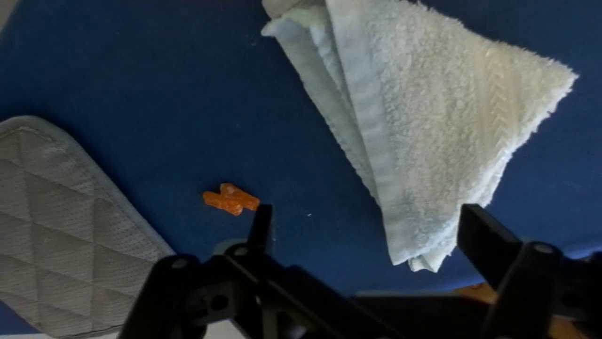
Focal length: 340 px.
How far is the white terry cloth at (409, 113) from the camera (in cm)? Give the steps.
Actual size ≈ 15.9 cm
Opposite edges: (277, 18), (499, 179)
Size in the image = √((499 − 277)² + (179 − 18)²) = 274 px
Distance from the camera = focal length × actual size ÷ size in the image = 340 × 15.9 ÷ 274 = 19.7 cm
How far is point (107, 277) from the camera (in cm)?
30.4
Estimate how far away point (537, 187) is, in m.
0.227
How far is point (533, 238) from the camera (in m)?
0.249
